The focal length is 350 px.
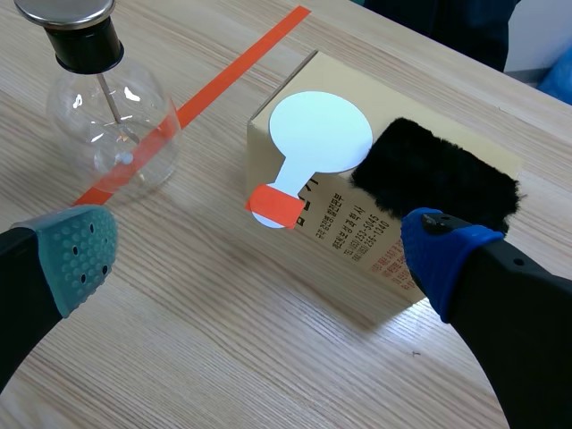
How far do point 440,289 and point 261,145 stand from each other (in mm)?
173

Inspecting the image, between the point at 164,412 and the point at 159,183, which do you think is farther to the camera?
the point at 159,183

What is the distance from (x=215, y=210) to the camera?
1.055 ft

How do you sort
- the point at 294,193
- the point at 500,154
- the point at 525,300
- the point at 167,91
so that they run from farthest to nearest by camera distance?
the point at 167,91 → the point at 500,154 → the point at 294,193 → the point at 525,300

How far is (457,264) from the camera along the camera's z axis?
8.7 cm

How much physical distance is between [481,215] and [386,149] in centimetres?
7.3

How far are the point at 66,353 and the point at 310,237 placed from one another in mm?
206

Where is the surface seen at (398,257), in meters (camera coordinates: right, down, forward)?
(0.076, 0.032, 0.250)

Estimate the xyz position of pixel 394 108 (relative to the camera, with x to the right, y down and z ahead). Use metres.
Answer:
(0.078, -0.078, 0.263)

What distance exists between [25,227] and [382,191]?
0.18 m

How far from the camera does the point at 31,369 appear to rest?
245 mm

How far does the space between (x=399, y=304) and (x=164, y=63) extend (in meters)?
0.37

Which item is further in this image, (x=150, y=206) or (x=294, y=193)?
(x=150, y=206)

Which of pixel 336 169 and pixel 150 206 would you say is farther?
pixel 150 206

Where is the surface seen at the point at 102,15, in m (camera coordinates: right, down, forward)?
(-0.107, -0.111, 0.195)

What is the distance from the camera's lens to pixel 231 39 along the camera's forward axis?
1.448 ft

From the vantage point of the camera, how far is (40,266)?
0.08 m

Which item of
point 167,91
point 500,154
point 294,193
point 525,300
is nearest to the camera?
point 525,300

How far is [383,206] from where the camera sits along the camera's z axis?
21.5 centimetres

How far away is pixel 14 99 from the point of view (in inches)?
14.19

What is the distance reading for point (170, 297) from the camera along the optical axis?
28.0 cm

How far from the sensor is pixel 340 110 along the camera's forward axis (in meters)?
0.26

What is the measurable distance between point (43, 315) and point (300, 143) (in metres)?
0.18
